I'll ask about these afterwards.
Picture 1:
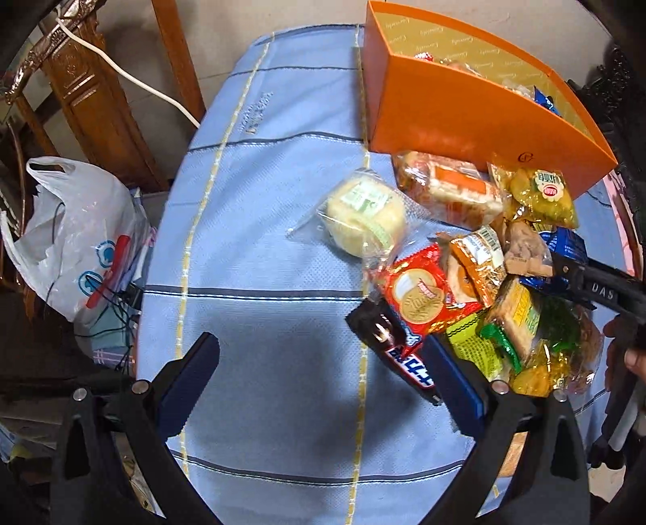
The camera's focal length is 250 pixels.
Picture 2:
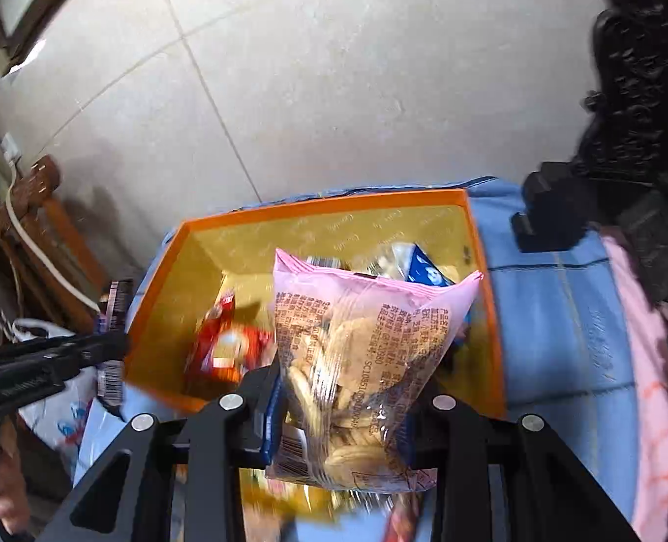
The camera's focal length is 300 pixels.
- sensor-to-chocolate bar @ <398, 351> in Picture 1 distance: 6.1 inches
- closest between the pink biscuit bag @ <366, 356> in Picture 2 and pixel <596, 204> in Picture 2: the pink biscuit bag @ <366, 356> in Picture 2
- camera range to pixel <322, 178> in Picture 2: 16.5 inches
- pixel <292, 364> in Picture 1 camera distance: 7.1 inches
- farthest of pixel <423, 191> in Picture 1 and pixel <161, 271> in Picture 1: pixel <161, 271> in Picture 1
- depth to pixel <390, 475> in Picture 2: 3.0 inches
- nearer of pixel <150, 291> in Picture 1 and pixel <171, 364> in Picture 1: pixel <171, 364> in Picture 1
